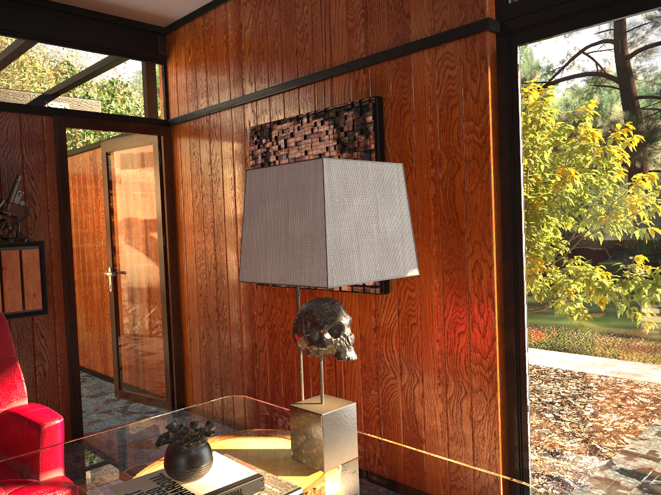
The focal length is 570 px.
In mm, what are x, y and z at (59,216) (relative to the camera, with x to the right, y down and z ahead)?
(-1581, -179, 3335)

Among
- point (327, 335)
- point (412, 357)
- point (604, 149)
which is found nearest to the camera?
point (327, 335)

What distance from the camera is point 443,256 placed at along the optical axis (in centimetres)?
235

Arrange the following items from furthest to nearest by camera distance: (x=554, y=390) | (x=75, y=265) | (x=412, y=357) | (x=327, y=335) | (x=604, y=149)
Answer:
(x=75, y=265) → (x=412, y=357) → (x=554, y=390) → (x=604, y=149) → (x=327, y=335)

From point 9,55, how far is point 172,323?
1.86 m

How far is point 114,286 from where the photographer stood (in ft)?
13.9

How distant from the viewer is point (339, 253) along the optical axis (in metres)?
1.22

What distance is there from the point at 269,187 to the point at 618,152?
49.9 inches

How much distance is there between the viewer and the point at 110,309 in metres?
4.27

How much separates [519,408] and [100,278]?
3.71 metres

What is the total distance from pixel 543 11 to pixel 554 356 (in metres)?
1.26

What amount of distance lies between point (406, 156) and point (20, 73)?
228 centimetres

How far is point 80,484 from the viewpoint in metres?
1.35

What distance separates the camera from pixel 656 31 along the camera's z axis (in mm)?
1819

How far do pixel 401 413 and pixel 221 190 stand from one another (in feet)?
5.64

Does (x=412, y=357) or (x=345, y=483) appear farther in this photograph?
(x=412, y=357)

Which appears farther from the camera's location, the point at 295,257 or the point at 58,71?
the point at 58,71

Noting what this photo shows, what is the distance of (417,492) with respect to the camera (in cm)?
124

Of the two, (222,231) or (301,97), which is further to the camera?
(222,231)

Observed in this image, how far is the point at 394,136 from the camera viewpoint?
8.18 ft

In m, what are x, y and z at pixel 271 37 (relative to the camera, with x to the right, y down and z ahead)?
(-0.31, -1.12, 3.04)

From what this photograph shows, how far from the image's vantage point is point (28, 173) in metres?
3.22

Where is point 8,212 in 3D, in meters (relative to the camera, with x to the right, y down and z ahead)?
(-1.77, -0.19, 3.15)
